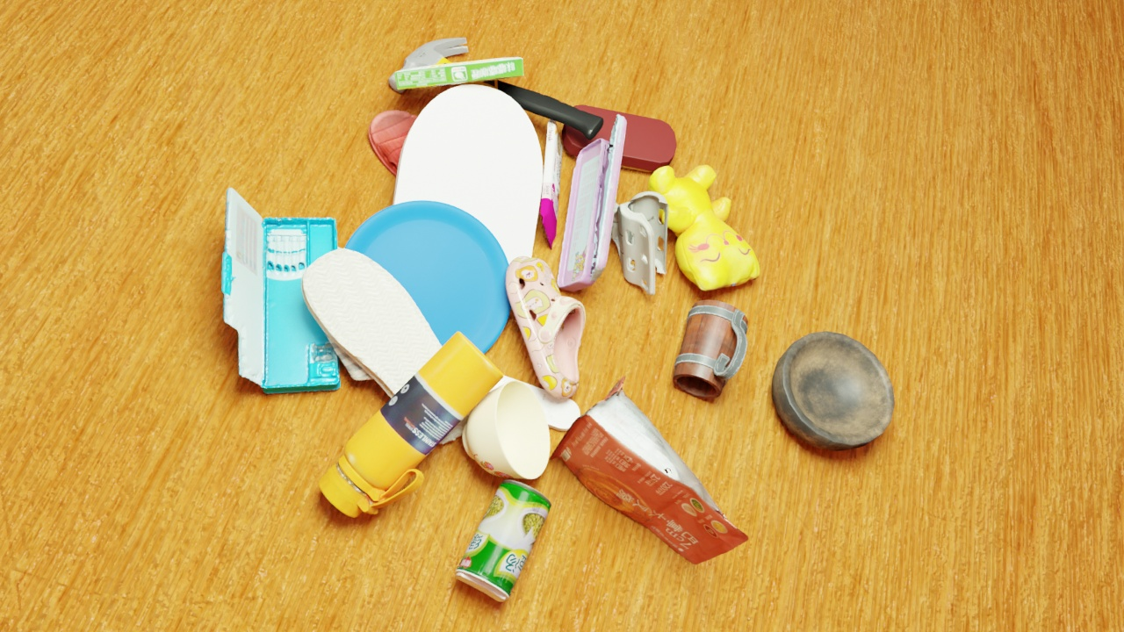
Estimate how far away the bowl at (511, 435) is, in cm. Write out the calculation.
Opposite edges: (506, 378), (506, 478)
Actual span across the view ≈ 12.0 cm
Span in pixels = 478 - 378 = 100 px
Focal length ≈ 810 px
Depth = focal length × actual span / span in pixels = 810 × 12.0 / 100 = 97.2 cm
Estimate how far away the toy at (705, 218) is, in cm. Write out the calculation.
Opposite edges: (671, 167), (727, 287)
Actual span across the view ≈ 19.0 cm
Span in pixels = √((727 - 671)² + (287 - 167)²) = 132 px
Depth = focal length × actual span / span in pixels = 810 × 19.0 / 132 = 116.6 cm
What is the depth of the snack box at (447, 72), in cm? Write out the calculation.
Opposite edges: (388, 82), (523, 64)
Actual span across the view ≈ 18.6 cm
Span in pixels = √((523 - 388)² + (82 - 64)²) = 136 px
Depth = focal length × actual span / span in pixels = 810 × 18.6 / 136 = 110.8 cm
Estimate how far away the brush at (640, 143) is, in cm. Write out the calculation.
Opposite edges: (563, 128), (675, 152)
Actual span across the view ≈ 17.4 cm
Span in pixels = √((675 - 563)² + (152 - 128)²) = 115 px
Depth = focal length × actual span / span in pixels = 810 × 17.4 / 115 = 122.6 cm
